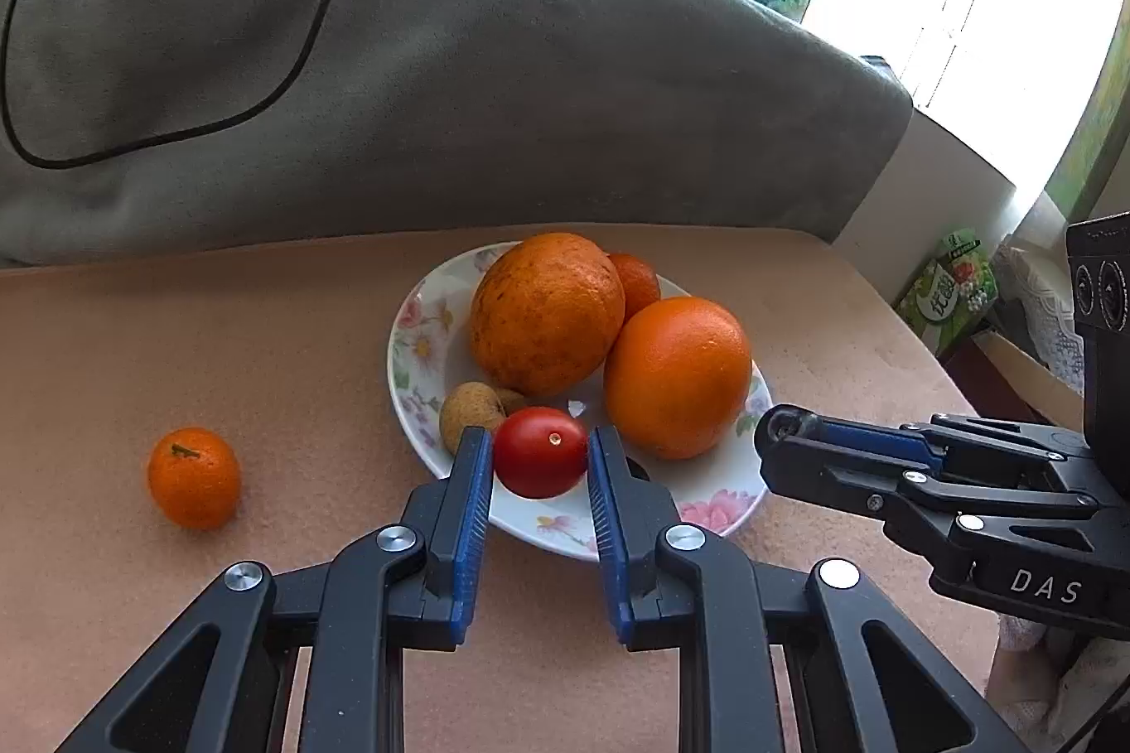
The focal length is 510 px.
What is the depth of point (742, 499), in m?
0.185
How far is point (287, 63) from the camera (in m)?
0.183
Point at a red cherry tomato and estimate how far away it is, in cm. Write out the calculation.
Position in the image: (538, 441)
Endpoints: (540, 407), (540, 498)
Apparent size = 498 − 407 = 91 px
Real size ≈ 2.3 cm
Distance from the camera = focal length × real size / apparent size = 510 × 2.3 / 91 = 12.9 cm
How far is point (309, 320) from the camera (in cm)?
22.8
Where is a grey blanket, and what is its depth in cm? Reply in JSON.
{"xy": [501, 68], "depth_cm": 21.9}
